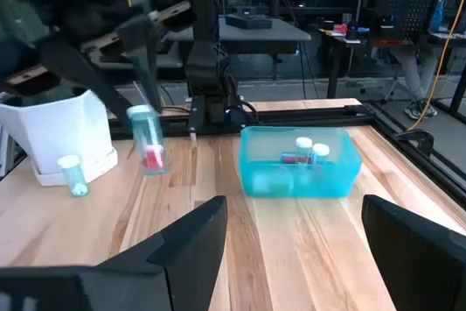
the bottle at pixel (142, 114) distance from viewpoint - 242 mm
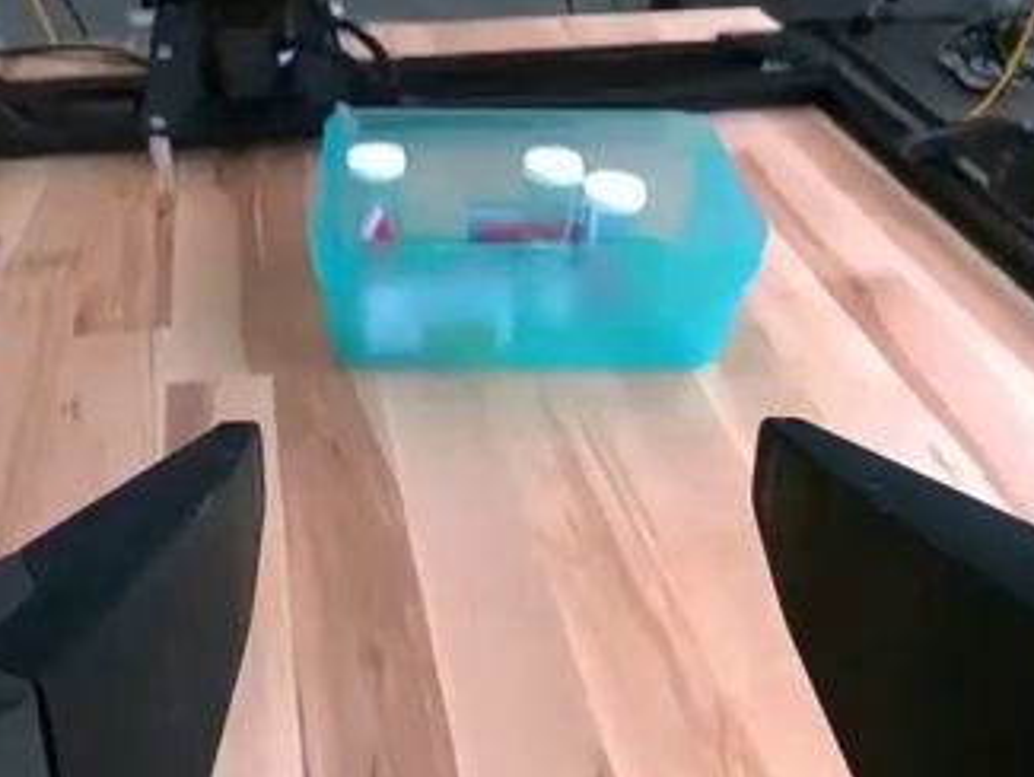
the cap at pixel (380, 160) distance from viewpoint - 458 mm
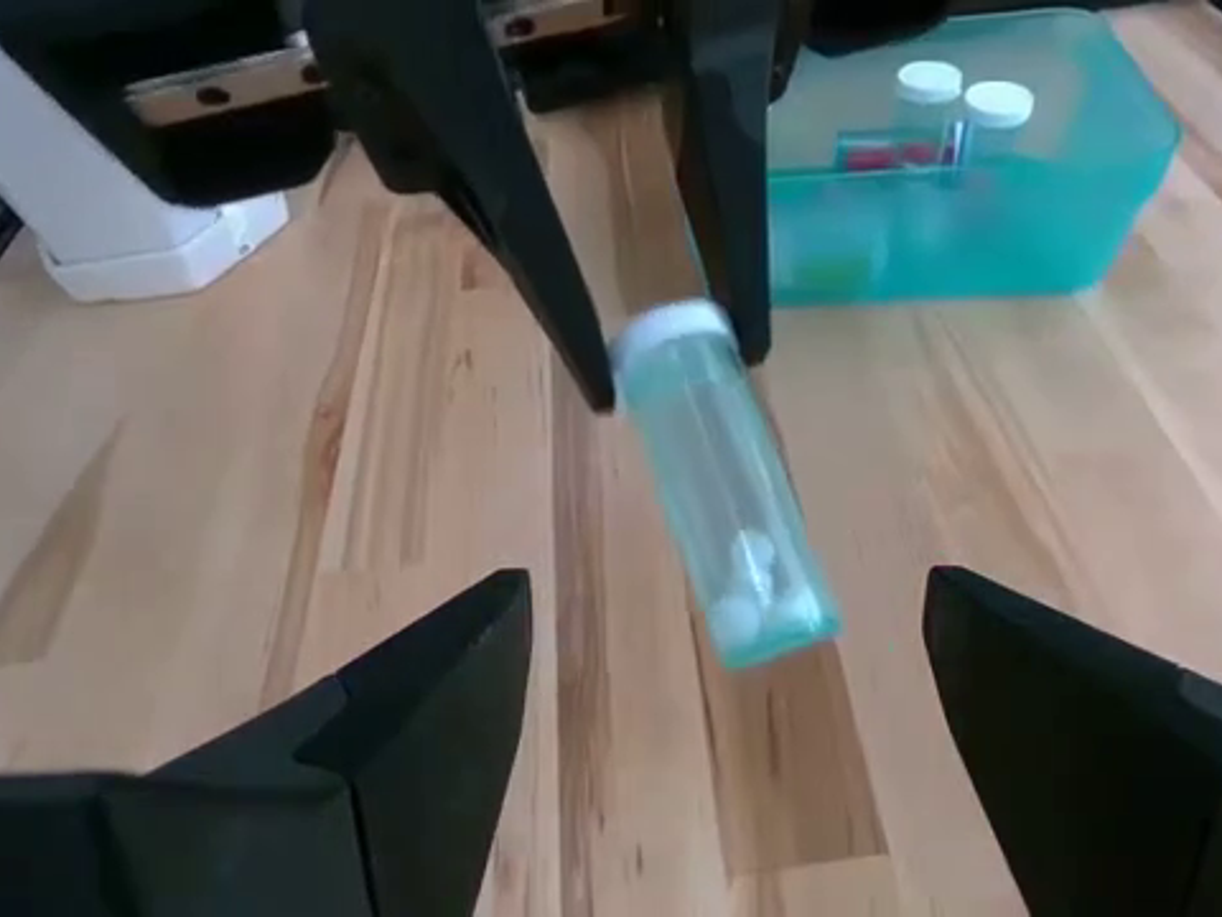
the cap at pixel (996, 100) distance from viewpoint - 322 mm
